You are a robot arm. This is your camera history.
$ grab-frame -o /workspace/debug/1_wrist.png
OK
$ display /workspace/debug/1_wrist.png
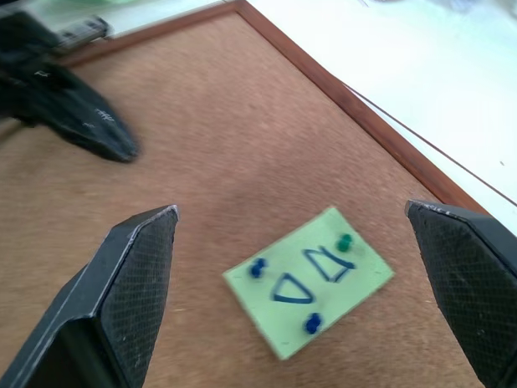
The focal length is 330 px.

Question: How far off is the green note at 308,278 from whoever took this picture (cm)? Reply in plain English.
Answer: The z-distance from the camera to the green note at 308,278 is 18.1 cm.

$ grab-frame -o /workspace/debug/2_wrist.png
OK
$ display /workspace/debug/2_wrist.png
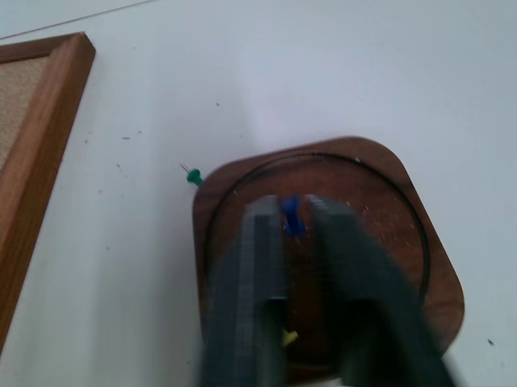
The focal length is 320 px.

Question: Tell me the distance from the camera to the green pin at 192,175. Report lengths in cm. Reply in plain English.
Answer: Along the camera's viewing axis, the green pin at 192,175 is 15.7 cm out.

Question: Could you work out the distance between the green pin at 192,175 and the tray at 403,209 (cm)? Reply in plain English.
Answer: The real-world distance between the green pin at 192,175 and the tray at 403,209 is approximately 9.6 cm.

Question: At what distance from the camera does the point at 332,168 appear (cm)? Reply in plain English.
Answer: Judging by eye, the point at 332,168 is 13.9 cm from the camera.

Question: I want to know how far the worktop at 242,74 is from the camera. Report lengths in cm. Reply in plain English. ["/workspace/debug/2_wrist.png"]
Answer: The depth at the worktop at 242,74 is 19.5 cm.

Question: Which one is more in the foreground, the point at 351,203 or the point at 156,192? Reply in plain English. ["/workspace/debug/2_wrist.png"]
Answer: Comparing the point at 351,203 with the point at 156,192, the nearer to the camera is the point at 351,203.

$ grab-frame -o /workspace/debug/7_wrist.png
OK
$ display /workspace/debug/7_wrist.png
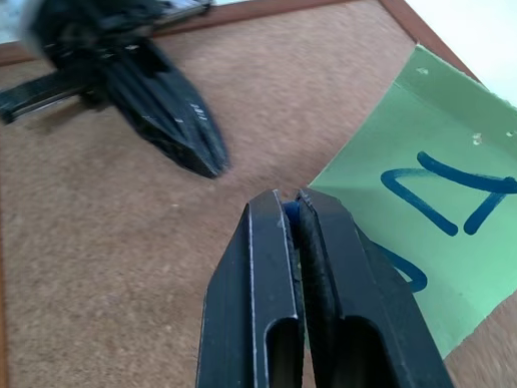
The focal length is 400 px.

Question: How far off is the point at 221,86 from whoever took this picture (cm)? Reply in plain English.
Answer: The point at 221,86 sits 23.4 cm from the camera.

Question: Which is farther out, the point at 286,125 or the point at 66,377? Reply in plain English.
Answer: Comparing the point at 286,125 with the point at 66,377, the object at greater depth is the point at 286,125.

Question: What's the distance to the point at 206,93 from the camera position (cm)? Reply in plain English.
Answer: The point at 206,93 is at a depth of 23.0 cm.

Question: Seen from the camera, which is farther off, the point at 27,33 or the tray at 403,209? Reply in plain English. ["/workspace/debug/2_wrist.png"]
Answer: Comparing the tray at 403,209 and the point at 27,33, the more distant object is the point at 27,33.

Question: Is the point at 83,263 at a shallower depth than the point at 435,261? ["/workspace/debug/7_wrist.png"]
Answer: no

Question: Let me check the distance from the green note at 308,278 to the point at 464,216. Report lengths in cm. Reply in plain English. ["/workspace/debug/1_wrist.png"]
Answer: The segment joining the green note at 308,278 and the point at 464,216 has a length of 11.4 cm.

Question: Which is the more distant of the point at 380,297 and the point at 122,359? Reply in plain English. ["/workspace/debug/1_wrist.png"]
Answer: From the camera's viewpoint, the farther of the point at 380,297 and the point at 122,359 is the point at 380,297.

